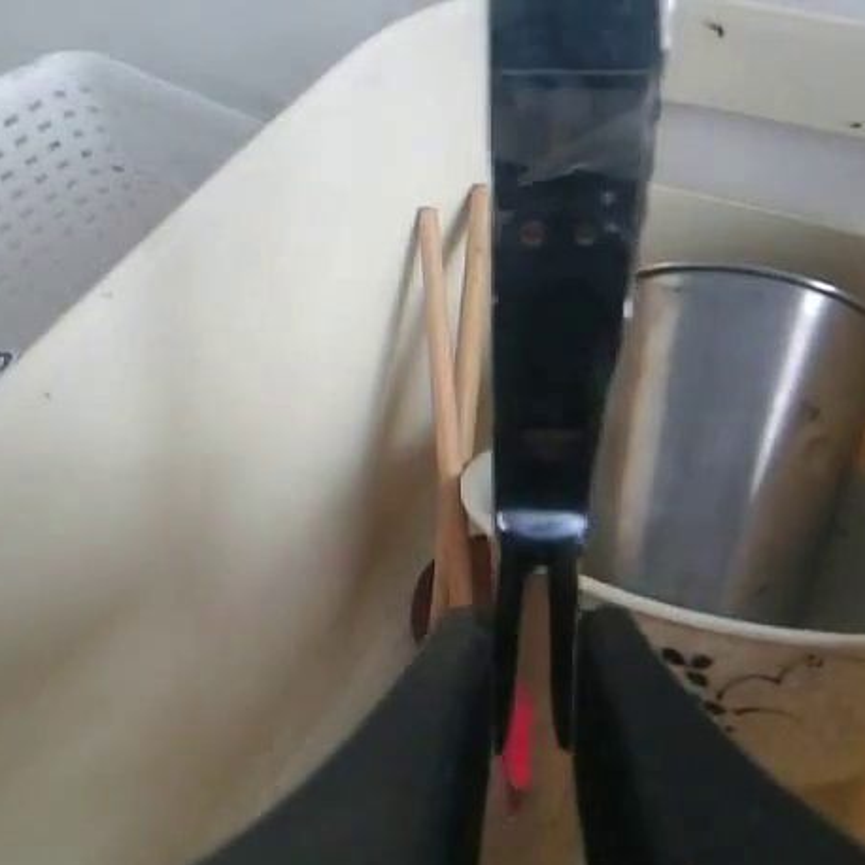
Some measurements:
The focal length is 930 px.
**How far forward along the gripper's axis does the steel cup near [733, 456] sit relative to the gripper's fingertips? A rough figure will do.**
9 centimetres.

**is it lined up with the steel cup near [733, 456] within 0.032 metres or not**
No.

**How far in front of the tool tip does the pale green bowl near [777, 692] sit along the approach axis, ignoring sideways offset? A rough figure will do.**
3 centimetres.

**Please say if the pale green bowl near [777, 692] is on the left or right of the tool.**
Right.

